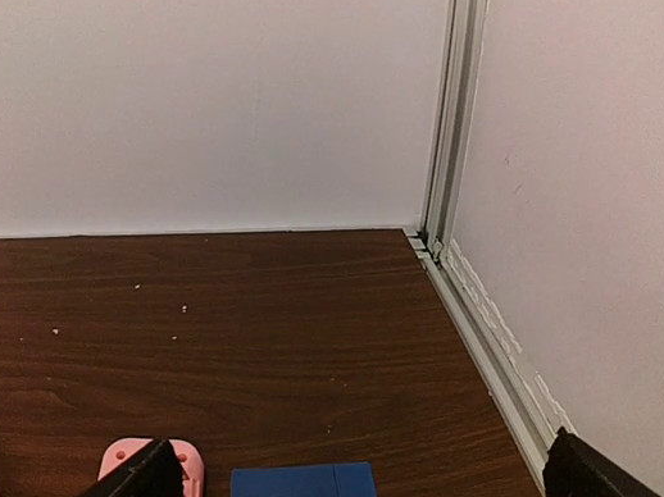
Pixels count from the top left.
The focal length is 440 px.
Distance to the point at (344, 118) exceeds distance to the point at (133, 323) by how much, in inches? A rough figure will do. Digits only.
5
What's the 3D distance the point at (196, 53) to the point at (37, 77), in inches? A rough figure will do. Digits only.
7
Let me know the depth of the point at (181, 283). Give it in inches. A rough figure will do. Digits only.
15
